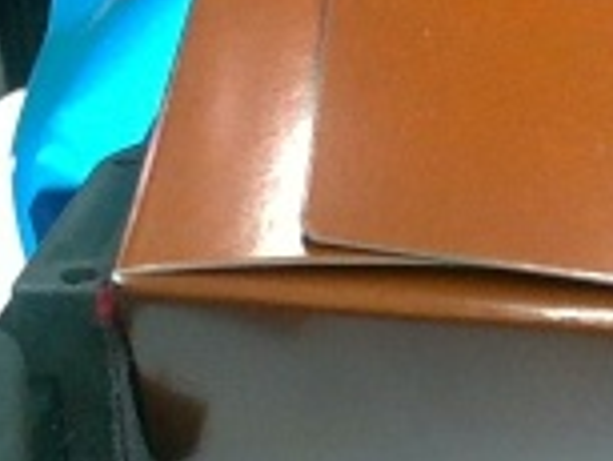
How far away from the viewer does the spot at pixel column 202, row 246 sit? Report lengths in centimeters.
7.0 centimeters.
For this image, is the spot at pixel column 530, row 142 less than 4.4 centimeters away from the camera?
No.
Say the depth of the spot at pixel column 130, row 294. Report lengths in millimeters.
69 millimeters.
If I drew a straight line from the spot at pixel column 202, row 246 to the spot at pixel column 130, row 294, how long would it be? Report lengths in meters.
0.007 meters.
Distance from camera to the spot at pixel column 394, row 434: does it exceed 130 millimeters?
No.
